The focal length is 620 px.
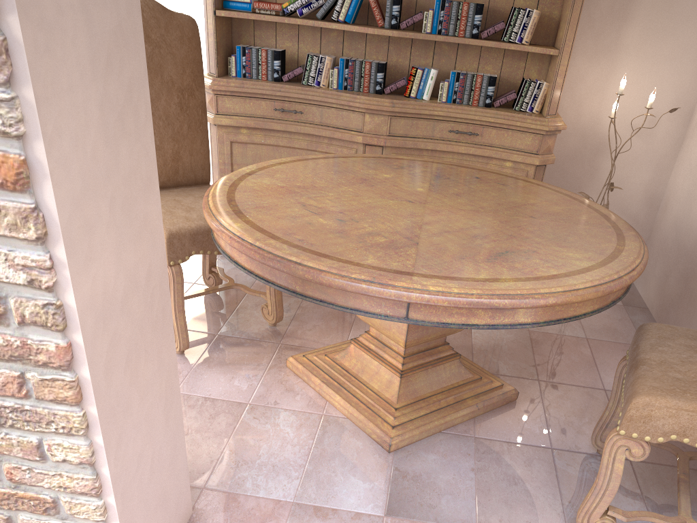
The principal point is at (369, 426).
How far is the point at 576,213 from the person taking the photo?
7.36ft

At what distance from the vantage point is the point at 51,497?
52.4 inches

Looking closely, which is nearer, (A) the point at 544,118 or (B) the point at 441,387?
(B) the point at 441,387

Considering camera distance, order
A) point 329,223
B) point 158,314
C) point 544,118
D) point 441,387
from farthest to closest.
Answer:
point 544,118
point 441,387
point 329,223
point 158,314

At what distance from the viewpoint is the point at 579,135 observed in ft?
11.2

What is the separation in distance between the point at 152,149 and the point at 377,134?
224cm

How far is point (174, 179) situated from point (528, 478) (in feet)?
6.47

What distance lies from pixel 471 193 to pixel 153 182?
1389 mm

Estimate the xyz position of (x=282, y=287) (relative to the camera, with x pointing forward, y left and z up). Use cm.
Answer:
(172, 24, 39)

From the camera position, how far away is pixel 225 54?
325 centimetres

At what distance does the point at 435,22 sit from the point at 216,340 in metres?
1.90

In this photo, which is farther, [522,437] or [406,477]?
[522,437]

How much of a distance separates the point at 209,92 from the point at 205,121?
0.67 metres

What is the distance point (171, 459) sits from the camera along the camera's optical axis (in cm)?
163

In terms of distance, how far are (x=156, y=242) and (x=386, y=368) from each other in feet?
3.82

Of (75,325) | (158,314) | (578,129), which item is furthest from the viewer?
(578,129)

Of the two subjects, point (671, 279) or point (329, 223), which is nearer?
point (329, 223)

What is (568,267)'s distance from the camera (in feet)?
5.82

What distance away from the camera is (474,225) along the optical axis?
2.01 m

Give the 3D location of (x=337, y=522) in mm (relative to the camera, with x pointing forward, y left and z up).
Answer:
(1893, 97, -295)

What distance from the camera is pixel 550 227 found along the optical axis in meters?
2.08

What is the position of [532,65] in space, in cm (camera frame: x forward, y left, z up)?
(321, -85, 188)

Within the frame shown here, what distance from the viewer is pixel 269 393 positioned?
244cm
